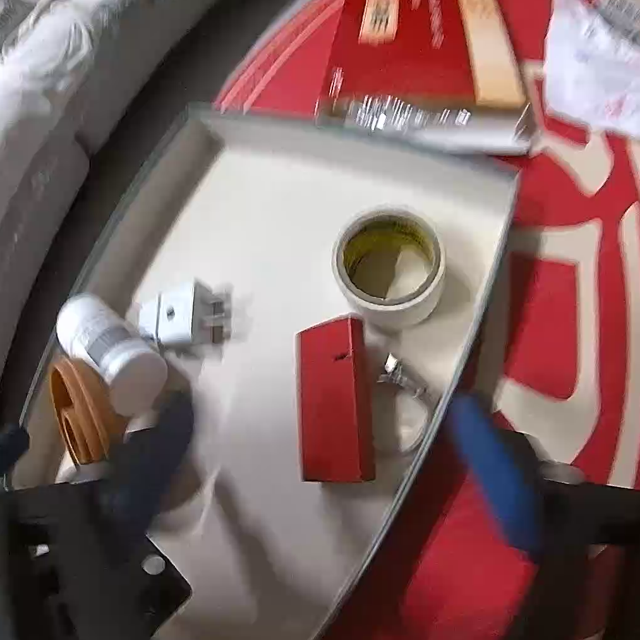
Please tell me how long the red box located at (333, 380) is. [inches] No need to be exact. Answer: Approximately 3 inches.
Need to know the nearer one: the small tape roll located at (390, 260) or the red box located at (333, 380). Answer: The red box.
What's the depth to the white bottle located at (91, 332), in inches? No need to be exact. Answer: Approximately 7 inches.
